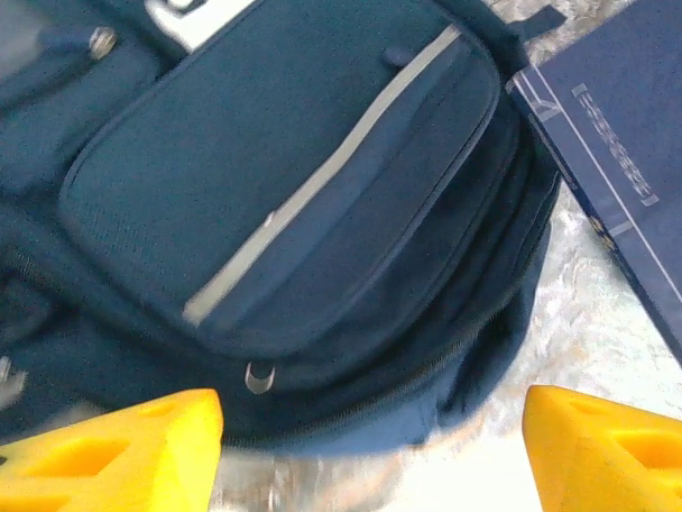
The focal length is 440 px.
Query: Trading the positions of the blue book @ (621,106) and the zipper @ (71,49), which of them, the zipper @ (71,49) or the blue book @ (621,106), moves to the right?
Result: the zipper
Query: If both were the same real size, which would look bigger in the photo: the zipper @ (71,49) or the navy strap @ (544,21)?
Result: the zipper
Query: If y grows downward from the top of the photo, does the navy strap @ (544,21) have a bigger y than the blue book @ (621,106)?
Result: no
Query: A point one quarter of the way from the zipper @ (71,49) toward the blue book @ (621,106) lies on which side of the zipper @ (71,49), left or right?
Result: right
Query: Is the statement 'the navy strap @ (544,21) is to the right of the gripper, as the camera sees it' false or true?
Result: true
